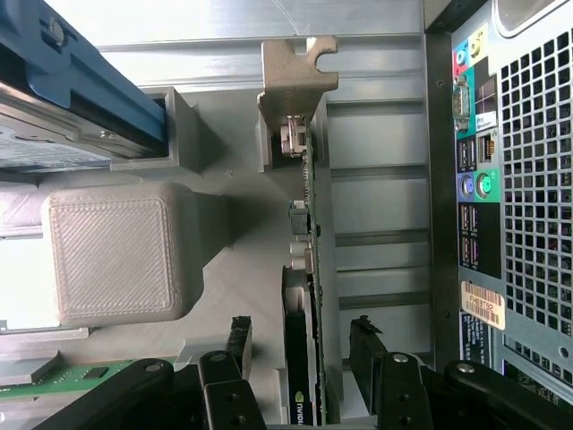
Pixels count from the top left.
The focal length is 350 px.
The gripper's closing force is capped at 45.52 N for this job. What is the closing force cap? The closing force is capped at 45.52 N.
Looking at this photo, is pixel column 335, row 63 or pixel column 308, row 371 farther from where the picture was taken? Pixel column 335, row 63
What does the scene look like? A black gripper reaches in from the bottom edge, with an upright graphics card between its fingers. Around it are bare metal surfaces, a rounded grey block and a blue part on the left, and a perforated metal panel with colourful ports on the right.
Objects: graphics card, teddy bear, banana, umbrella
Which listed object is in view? GPU
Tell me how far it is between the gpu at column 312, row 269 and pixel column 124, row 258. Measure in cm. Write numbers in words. Eight centimetres
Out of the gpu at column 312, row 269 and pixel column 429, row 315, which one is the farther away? Pixel column 429, row 315
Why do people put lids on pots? A lid traps heat and steam, so food cooks faster and less water boils away.
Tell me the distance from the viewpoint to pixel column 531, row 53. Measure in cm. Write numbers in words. Fourteen centimetres
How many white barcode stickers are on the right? Just one
